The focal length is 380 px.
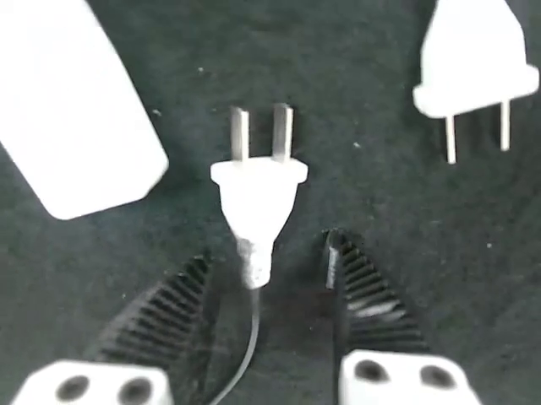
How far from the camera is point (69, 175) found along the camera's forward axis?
9.2 centimetres

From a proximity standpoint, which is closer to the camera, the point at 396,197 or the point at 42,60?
the point at 42,60

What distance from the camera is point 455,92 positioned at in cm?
8.6

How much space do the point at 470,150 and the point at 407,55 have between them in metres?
0.03

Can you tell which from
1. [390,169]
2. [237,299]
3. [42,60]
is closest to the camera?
[42,60]

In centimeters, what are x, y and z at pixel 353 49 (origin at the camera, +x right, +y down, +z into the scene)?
(2.1, -3.6, 9.3)

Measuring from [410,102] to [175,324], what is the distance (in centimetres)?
8.0

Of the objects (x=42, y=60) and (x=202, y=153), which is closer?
(x=42, y=60)

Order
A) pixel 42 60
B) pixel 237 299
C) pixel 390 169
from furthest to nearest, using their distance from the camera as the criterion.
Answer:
pixel 237 299 → pixel 390 169 → pixel 42 60

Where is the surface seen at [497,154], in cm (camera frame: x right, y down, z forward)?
(6.2, -1.1, 10.4)

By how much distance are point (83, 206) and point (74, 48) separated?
0.04m

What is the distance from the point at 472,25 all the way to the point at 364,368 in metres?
0.07

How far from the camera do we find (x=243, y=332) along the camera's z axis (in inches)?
5.48

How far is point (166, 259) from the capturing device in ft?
0.41

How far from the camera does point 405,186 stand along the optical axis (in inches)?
4.31

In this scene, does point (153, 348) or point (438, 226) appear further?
point (438, 226)

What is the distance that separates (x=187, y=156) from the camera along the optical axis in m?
0.11

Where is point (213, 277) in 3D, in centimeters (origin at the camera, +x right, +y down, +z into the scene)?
(-1.5, 2.3, 11.1)

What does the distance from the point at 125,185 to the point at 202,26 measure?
0.04 metres

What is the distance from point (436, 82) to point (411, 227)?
45 millimetres

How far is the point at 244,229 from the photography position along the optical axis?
0.341 ft

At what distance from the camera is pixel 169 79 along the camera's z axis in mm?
99

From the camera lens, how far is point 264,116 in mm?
102
